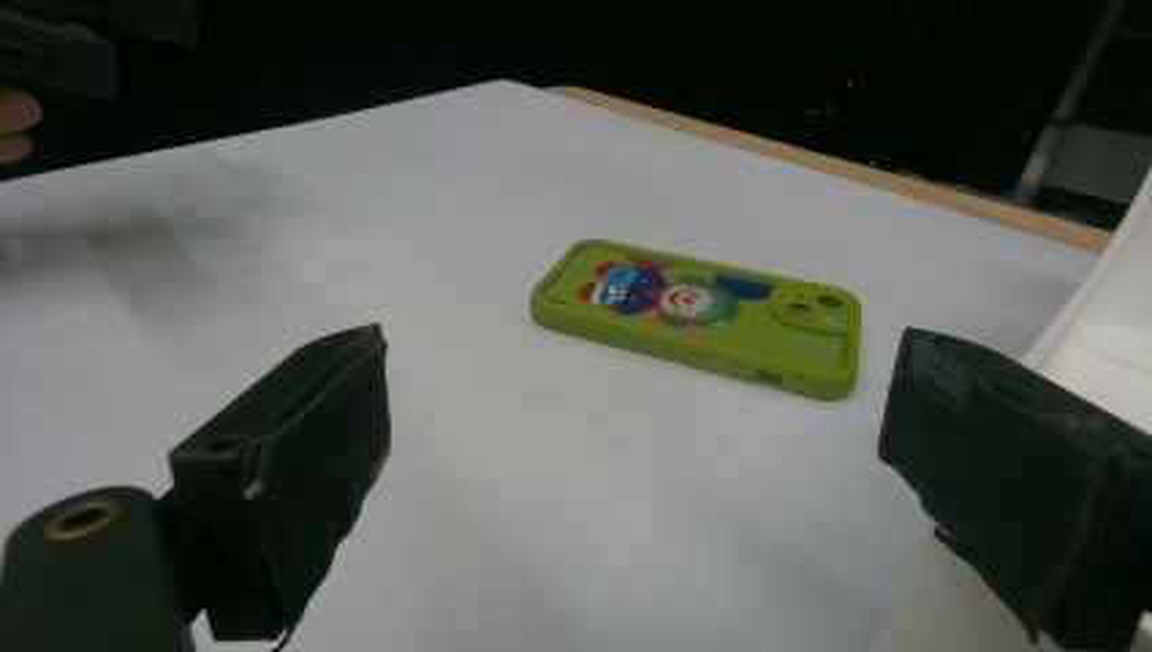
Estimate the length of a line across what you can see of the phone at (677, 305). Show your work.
Physical span ≈ 14.9 cm
Opposite edges: (549, 273), (858, 350)
Span in the image = √((858 - 549)² + (350 - 273)²) = 318 px
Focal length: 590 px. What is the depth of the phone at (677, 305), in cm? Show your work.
Distance = focal length × physical span / span in the image = 590 × 14.9 / 318 = 27.6 cm
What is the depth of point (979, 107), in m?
1.451
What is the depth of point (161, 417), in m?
0.235
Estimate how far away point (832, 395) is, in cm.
24.5
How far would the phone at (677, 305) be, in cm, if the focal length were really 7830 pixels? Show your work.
Distance = focal length × physical span / span in the image = 7830 × 14.9 / 318 = 366.9 cm
